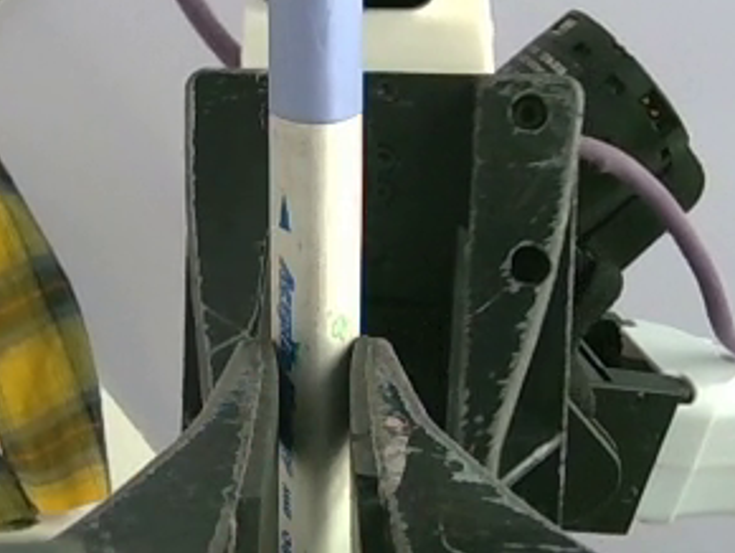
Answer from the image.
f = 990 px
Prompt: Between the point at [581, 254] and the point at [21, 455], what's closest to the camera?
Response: the point at [581, 254]

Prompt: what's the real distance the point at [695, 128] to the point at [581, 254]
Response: 503 mm

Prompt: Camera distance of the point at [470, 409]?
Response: 181 mm

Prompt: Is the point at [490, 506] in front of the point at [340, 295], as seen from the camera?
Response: yep

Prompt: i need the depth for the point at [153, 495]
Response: 89 mm

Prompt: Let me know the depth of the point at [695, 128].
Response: 757 mm

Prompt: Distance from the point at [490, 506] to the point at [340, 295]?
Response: 54 mm

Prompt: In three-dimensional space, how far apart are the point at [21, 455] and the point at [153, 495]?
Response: 560 mm

